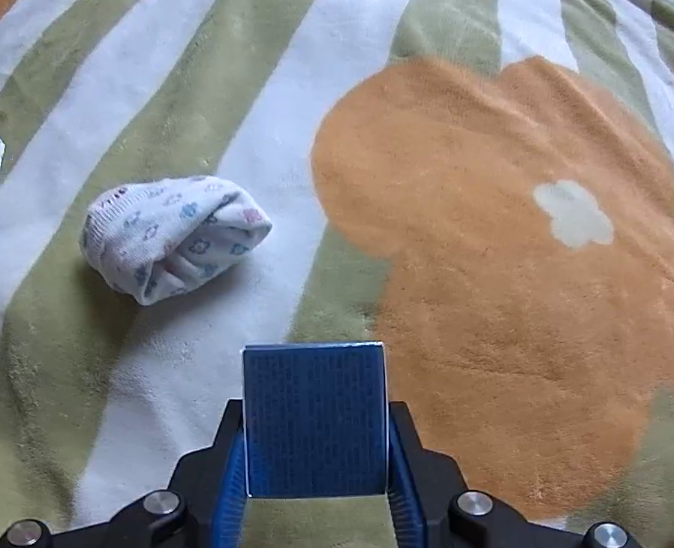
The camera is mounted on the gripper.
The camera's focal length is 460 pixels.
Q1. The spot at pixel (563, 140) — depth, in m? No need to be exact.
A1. 0.25 metres.

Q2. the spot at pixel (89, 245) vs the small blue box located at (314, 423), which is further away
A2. The spot at pixel (89, 245).

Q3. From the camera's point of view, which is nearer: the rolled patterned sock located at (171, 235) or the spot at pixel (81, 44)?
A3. The rolled patterned sock located at (171, 235).

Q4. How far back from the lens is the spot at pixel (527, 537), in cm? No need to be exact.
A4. 6 centimetres.

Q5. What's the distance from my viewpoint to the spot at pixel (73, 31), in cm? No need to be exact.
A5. 28 centimetres.

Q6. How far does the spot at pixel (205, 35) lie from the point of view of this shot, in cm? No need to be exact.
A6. 28 centimetres.

